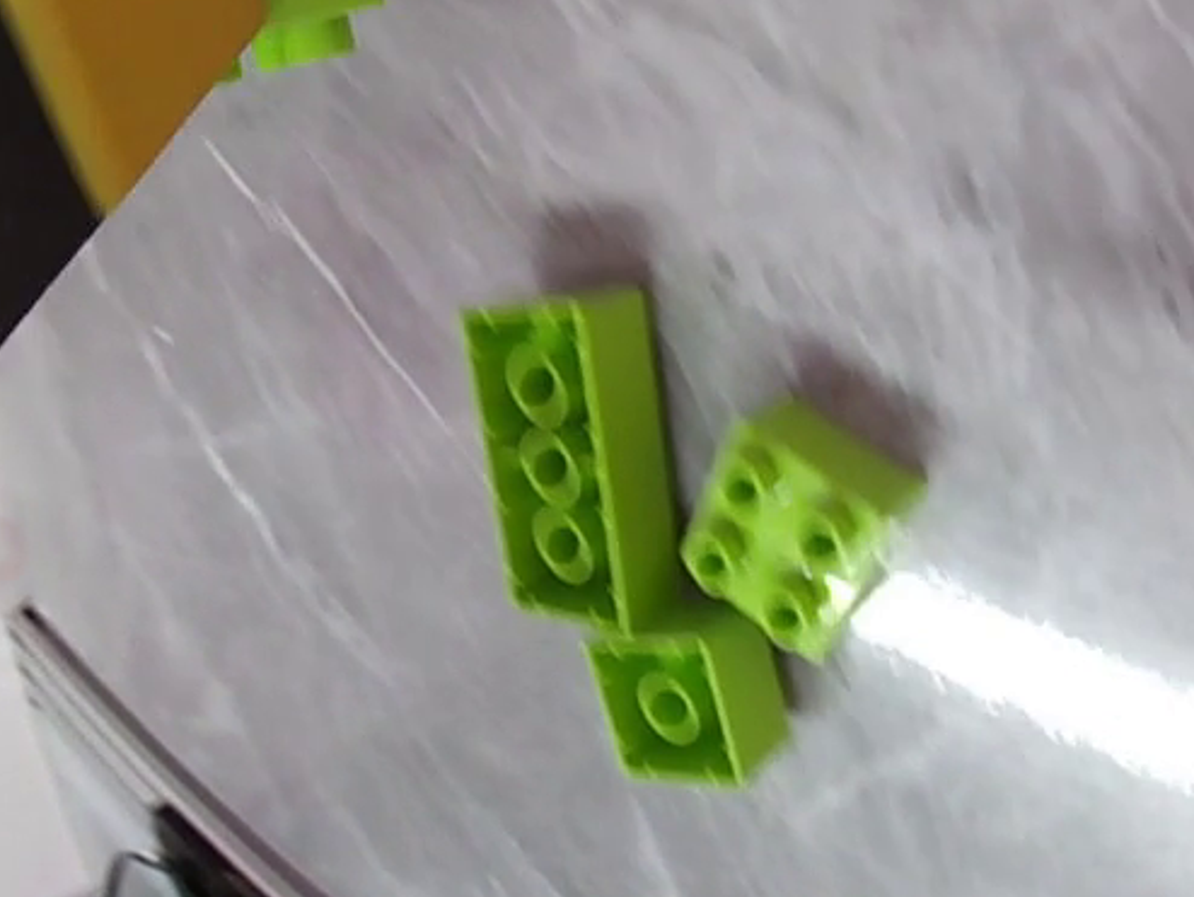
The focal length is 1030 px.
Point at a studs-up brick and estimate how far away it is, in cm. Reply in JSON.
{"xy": [803, 501], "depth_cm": 16.0}
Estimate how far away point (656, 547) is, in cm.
19.5
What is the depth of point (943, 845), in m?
0.180
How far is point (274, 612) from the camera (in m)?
0.347
